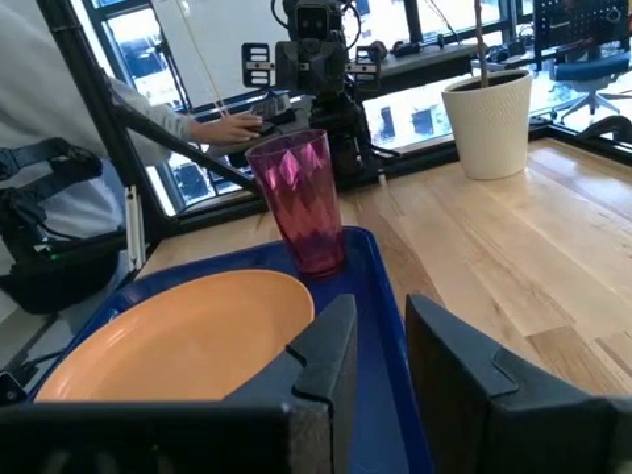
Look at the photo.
Q: Does the ray from the fingers go within 4.4 centimetres of the cup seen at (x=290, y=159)?
[A] No [B] Yes
A: A
Q: Is the tray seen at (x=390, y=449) sitting left or right of the fingertips?
[A] left [B] right
A: B
Q: From this vantage point, how far off is the cup?
[A] 43.6 centimetres [B] 70.5 centimetres [C] 27.0 centimetres
A: A
Q: Which direction, up or down in its own view, must the hand go to point right at the tray?
[A] up [B] down
A: B
